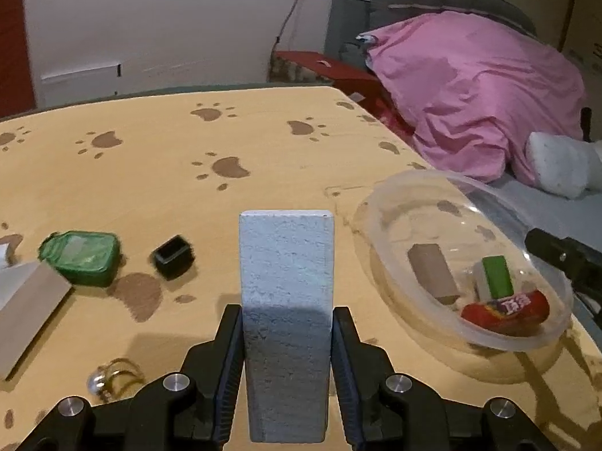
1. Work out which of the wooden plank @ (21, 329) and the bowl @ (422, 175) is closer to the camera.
The wooden plank.
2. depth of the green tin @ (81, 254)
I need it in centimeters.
23.4 cm.
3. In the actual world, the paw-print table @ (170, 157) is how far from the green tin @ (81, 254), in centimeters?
17.4 cm.
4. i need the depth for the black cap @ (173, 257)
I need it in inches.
9.6 in.
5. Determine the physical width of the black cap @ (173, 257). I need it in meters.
0.032 m.
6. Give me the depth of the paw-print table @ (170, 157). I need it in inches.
14.8 in.
